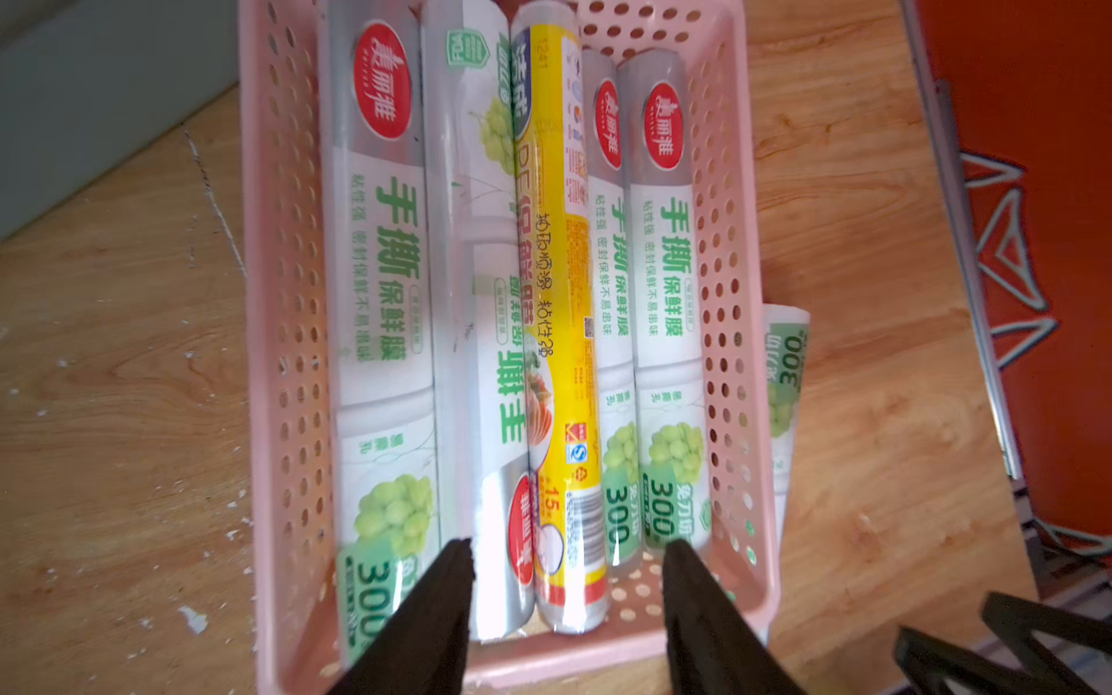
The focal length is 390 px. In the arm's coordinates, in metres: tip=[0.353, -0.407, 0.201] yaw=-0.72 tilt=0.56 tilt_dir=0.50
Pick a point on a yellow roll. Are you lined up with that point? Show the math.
Yellow roll: at (559, 301)
Going straight down, the gripper lands at: (518, 456)
Offset right in the picture: about 0.020 m
Offset up in the picture: about 0.074 m
Picture right, in the arm's axes = (cos(yaw), sin(yaw)) = (cos(-0.72), sin(-0.72)) = (0.752, -0.659)
Picture up, in the arm's axes = (-sin(yaw), cos(yaw)) = (0.659, 0.752)
Move = offset right * picture right + offset up * picture up = 0.020 * (0.752, -0.659) + 0.074 * (0.659, 0.752) = (0.064, 0.042) m
New position = tip + move = (0.353, -0.407) + (0.064, 0.042) = (0.417, -0.365) m
Distance to move = sqrt(0.064^2 + 0.042^2) = 0.077 m
Lined up (within 0.02 m)? 0.077 >= 0.02, so no
